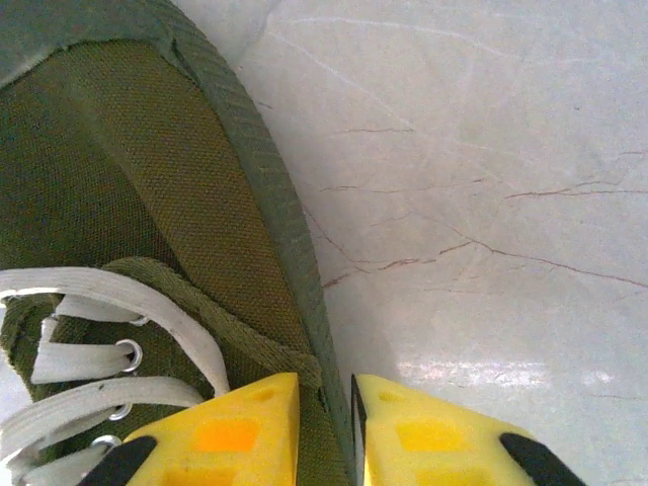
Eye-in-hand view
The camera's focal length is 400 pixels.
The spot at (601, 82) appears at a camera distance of 3.8 inches.
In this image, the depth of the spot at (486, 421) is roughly 2.7 inches.
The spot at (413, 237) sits 4.7 inches from the camera.
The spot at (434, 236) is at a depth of 4.7 inches.
